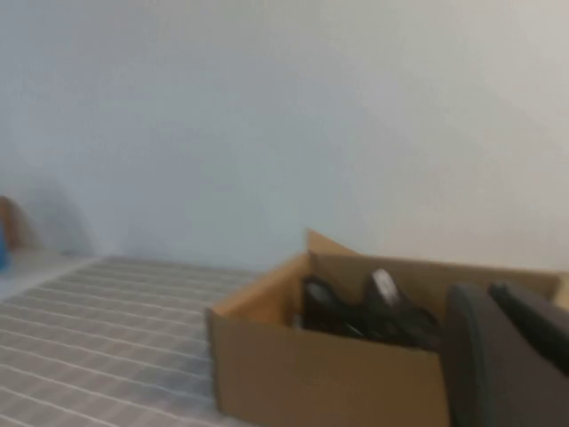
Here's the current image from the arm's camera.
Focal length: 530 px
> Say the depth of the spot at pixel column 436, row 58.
75.6 cm
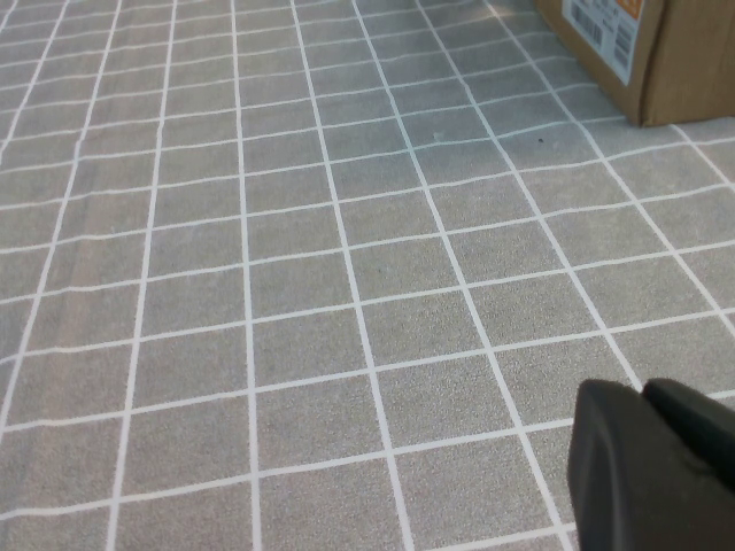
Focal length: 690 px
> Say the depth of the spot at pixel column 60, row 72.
49.9 cm
